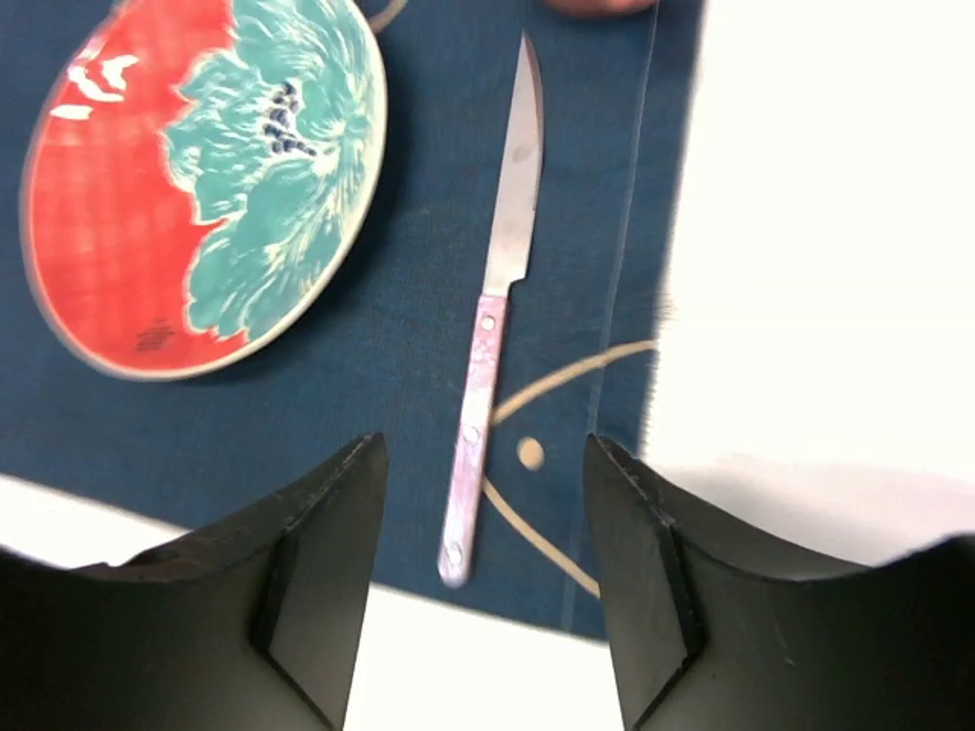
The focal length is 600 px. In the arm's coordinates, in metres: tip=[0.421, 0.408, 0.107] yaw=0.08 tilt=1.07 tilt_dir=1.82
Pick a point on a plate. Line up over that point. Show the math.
Plate: pixel (201, 174)
Where the gripper would land: (559, 457)
Error right in the image ≈ -0.178 m
Error up in the image ≈ 0.147 m
Image right, in the arm's axes = (cos(yaw), sin(yaw)) = (cos(0.08), sin(0.08)) = (0.997, 0.080)
Image up, in the arm's axes = (-sin(yaw), cos(yaw)) = (-0.080, 0.997)
Move = error right * image right + error up * image up = -0.178 * (0.997, 0.080) + 0.147 * (-0.080, 0.997) = (-0.189, 0.132) m
New position = tip + move = (0.421, 0.408) + (-0.189, 0.132) = (0.232, 0.540) m
Distance to move = sqrt((-0.189)^2 + 0.132^2) = 0.231 m
Lined up before the move (within 0.02 m)? 0.231 >= 0.02, so no
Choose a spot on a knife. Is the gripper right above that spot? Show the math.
Knife: pixel (512, 224)
Where the gripper would land: (559, 457)
Error right in the image ≈ -0.016 m
Error up in the image ≈ 0.098 m
Image right, in the arm's axes = (cos(yaw), sin(yaw)) = (cos(0.08), sin(0.08)) = (0.997, 0.080)
Image up, in the arm's axes = (-sin(yaw), cos(yaw)) = (-0.080, 0.997)
Move = error right * image right + error up * image up = -0.016 * (0.997, 0.080) + 0.098 * (-0.080, 0.997) = (-0.024, 0.096) m
New position = tip + move = (0.421, 0.408) + (-0.024, 0.096) = (0.397, 0.504) m
Distance to move = sqrt((-0.024)^2 + 0.096^2) = 0.099 m
Lined up (within 0.02 m)? 0.099 >= 0.02, so no
